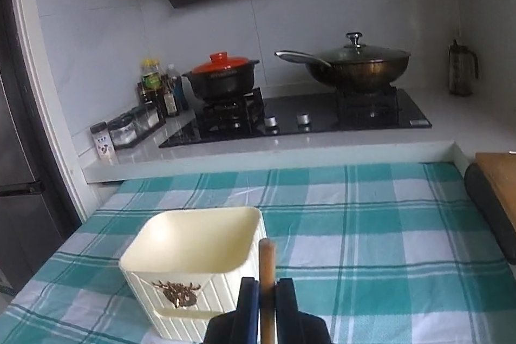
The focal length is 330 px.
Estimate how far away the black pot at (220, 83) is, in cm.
103.7
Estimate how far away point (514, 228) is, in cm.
36.7
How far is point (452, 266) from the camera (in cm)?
42.2
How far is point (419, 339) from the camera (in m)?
0.338
